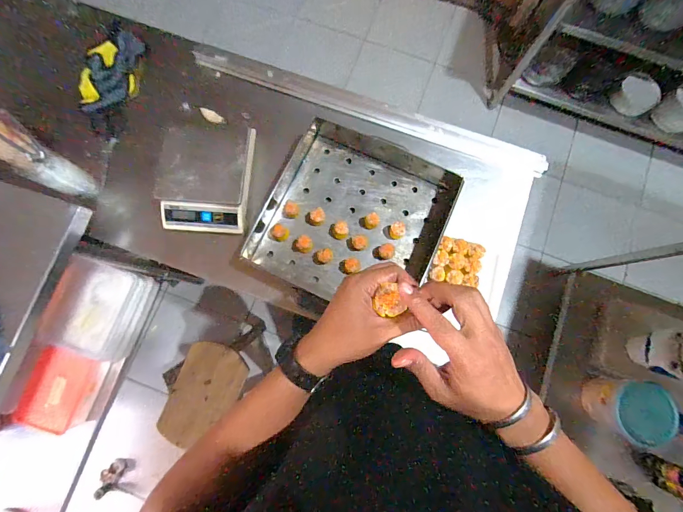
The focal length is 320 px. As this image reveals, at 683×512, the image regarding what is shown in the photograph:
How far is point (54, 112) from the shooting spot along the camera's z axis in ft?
2.336

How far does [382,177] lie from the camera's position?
73.6 centimetres

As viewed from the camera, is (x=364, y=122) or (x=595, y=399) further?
(x=595, y=399)

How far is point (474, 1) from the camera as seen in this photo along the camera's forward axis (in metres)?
1.483

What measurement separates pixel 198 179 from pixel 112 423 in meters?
1.215

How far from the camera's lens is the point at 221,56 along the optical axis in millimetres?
791

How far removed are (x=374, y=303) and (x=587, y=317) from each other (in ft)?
4.293

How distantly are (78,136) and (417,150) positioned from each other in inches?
30.88

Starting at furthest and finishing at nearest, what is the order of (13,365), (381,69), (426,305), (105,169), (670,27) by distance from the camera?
(381,69)
(670,27)
(105,169)
(13,365)
(426,305)

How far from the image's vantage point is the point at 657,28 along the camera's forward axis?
47.37 inches

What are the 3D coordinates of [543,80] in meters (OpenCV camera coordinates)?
(0.886, -0.771, 1.417)

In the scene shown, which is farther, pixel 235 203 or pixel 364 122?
pixel 364 122

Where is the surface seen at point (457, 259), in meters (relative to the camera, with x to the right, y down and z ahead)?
(0.247, 0.008, 0.686)

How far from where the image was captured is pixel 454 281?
2.209 feet

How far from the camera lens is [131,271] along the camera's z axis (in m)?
0.988

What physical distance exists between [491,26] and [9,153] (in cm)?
182.5

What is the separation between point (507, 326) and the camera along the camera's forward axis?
4.984 feet

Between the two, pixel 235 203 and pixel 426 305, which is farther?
pixel 235 203

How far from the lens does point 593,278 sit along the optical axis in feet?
4.174

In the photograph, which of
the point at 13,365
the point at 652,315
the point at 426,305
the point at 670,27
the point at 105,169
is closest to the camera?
the point at 426,305

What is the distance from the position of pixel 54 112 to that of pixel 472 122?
65.61 inches

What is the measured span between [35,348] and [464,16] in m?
2.145

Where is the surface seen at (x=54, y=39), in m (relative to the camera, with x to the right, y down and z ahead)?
(-0.655, -0.494, 0.736)
